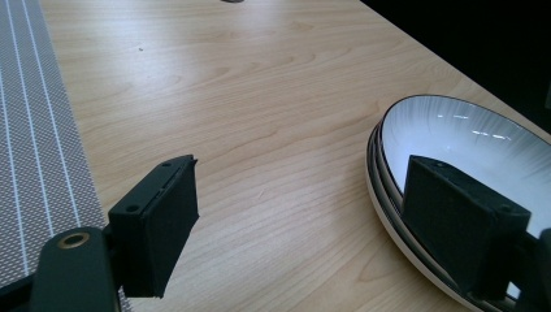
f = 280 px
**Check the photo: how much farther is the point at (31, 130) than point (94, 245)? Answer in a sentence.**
Along the optical axis, the point at (31, 130) is offset behind point (94, 245) by 13.1 cm.

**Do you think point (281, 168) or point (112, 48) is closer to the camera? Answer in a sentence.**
Of point (281, 168) and point (112, 48), nearest the camera position is point (281, 168).

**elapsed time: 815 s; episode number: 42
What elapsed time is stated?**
815 s

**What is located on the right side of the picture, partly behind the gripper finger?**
It is a stack of plates or shallow bowls with a whitish interior and a dark rim.

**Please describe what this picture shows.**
The picture shows a light wood-grain table with a stack of pale, dark-rimmed dishes on the right, a grey woven-looking strip with white lines on the left, and two black gripper fingers in the foreground.

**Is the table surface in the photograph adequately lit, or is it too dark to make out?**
The table surface is adequately lit and can be seen clearly.

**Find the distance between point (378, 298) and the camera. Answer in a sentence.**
The distance from the camera to point (378, 298) is 17.0 cm.

